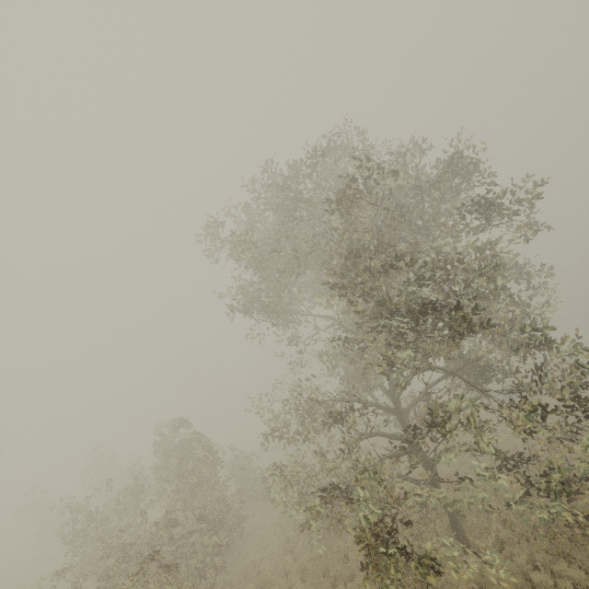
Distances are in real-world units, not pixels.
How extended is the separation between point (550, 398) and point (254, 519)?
23768mm

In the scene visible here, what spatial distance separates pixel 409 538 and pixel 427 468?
4475 mm

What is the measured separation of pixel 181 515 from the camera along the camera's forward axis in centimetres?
1350

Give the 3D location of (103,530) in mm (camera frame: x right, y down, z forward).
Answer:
(-10107, 12493, 15586)

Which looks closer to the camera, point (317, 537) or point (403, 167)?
point (403, 167)

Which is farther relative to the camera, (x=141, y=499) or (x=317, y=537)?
(x=141, y=499)

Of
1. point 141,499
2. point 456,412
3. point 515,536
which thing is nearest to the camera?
point 456,412

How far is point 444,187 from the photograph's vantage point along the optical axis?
1001 centimetres

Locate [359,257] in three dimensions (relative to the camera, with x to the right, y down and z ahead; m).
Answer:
(1.71, -0.98, 7.76)

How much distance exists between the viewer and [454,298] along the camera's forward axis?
720 cm

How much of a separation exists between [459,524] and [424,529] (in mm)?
4577

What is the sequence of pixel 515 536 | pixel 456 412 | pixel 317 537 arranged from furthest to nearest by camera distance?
pixel 317 537 → pixel 515 536 → pixel 456 412

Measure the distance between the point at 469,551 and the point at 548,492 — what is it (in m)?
3.13

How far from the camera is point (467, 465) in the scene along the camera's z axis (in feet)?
55.6

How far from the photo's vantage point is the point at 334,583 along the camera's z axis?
1151 cm

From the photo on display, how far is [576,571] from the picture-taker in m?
8.53

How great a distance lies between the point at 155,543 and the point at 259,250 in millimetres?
12856

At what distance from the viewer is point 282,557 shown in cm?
1398

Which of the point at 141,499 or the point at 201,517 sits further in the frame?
the point at 141,499

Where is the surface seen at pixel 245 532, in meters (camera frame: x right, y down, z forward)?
(-3.02, 14.59, 18.06)

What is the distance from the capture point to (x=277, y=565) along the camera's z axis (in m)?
13.7
